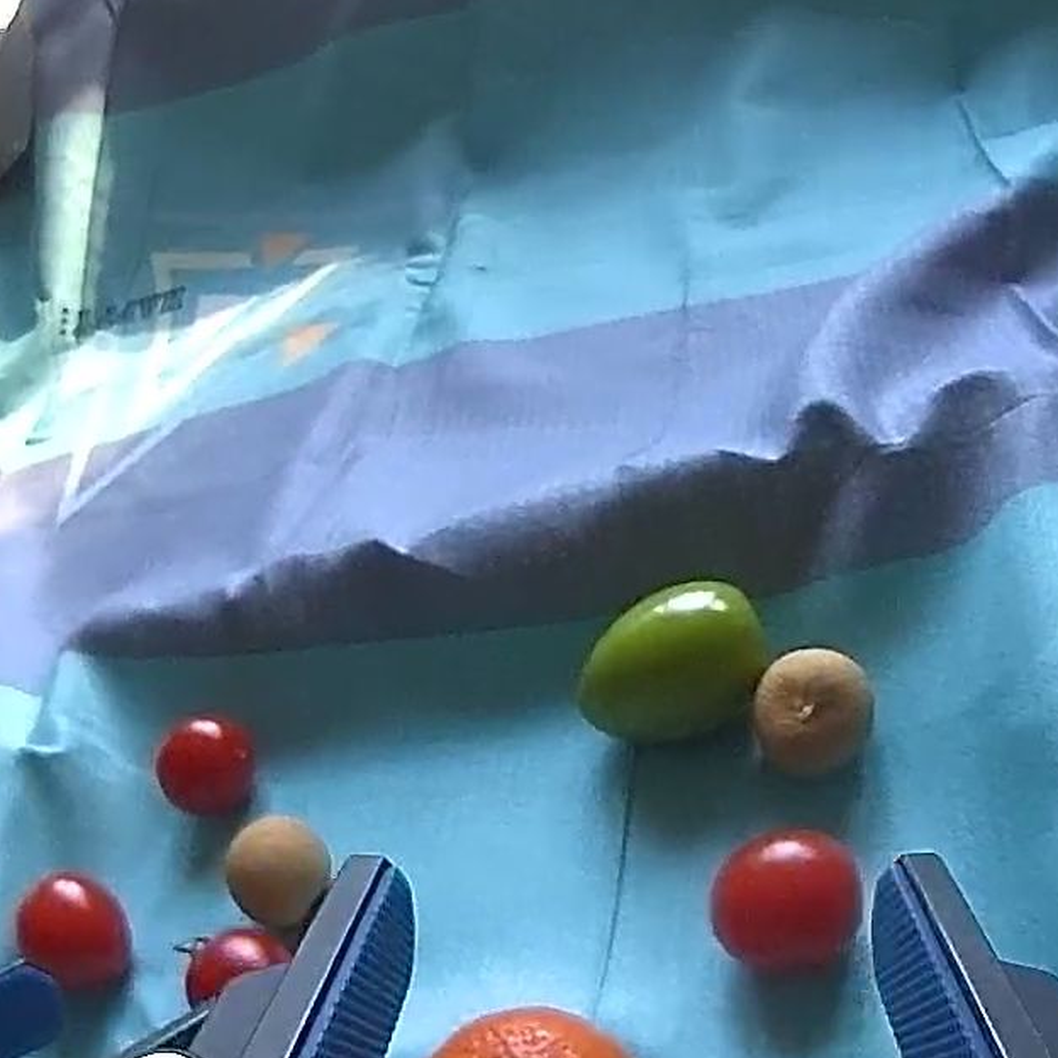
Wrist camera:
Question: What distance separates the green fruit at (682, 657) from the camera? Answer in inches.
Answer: 9.0 in

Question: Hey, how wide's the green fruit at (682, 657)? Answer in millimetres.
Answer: 32 mm

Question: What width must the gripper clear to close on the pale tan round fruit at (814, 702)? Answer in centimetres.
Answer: 2.5 cm

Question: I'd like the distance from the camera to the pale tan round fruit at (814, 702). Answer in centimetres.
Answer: 21.3 cm

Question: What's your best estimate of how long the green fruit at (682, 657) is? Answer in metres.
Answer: 0.045 m

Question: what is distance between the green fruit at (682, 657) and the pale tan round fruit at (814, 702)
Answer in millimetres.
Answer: 32 mm

